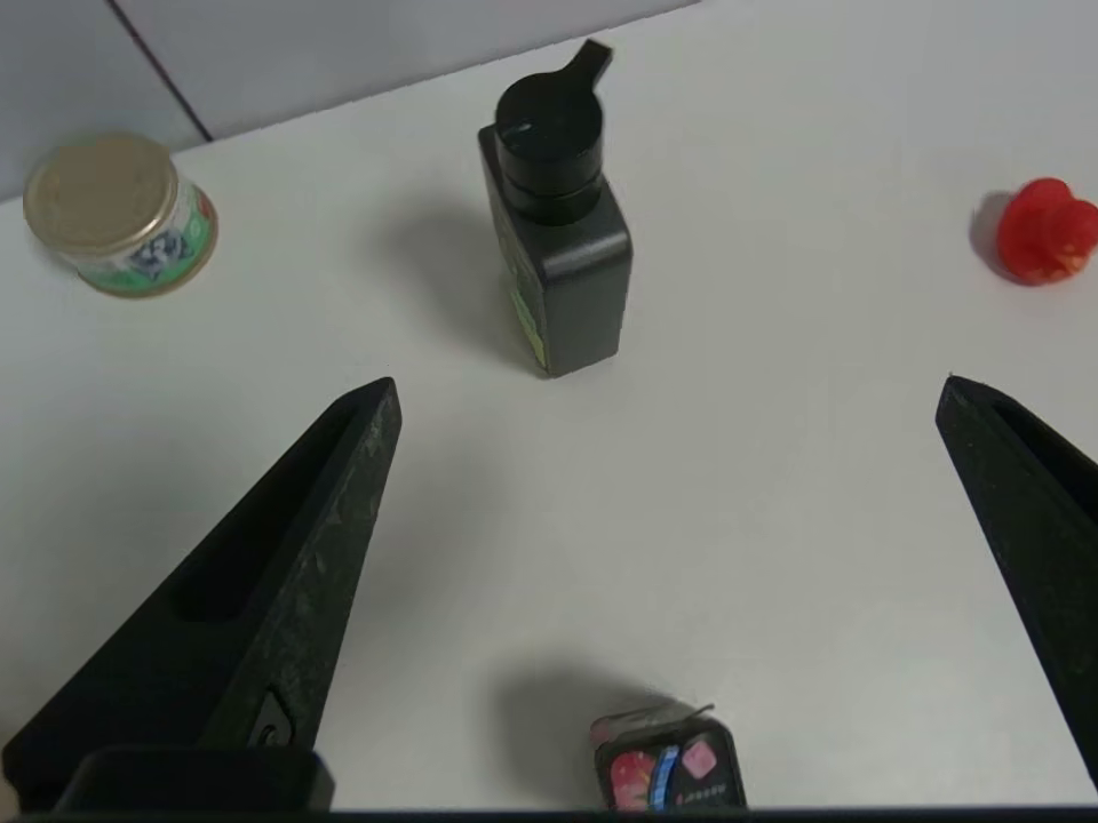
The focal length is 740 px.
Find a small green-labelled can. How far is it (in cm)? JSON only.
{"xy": [119, 212], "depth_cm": 31.6}
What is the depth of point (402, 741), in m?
0.292
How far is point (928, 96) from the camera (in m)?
0.410
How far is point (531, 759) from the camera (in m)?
0.292
